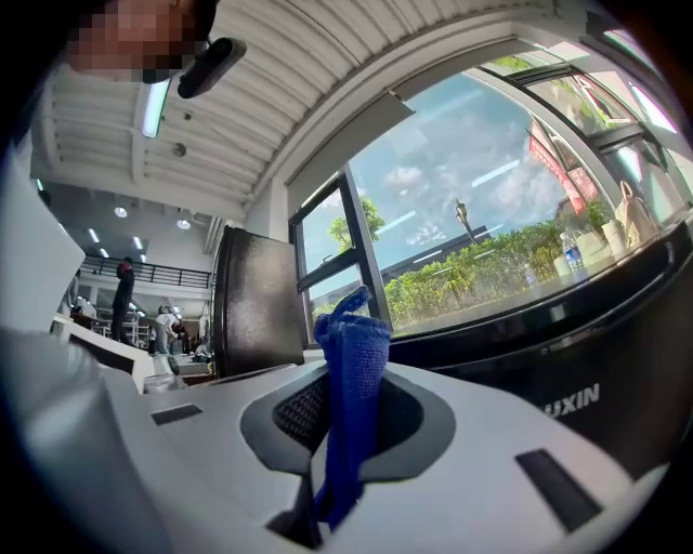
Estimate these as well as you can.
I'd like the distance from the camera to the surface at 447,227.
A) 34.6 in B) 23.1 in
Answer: A
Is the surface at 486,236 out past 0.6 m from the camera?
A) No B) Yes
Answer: B
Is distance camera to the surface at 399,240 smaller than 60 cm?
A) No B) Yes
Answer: A
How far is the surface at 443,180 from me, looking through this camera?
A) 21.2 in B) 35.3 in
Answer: B
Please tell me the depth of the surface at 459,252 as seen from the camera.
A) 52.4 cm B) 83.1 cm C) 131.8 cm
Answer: B
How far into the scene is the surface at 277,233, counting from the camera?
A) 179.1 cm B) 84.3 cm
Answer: A
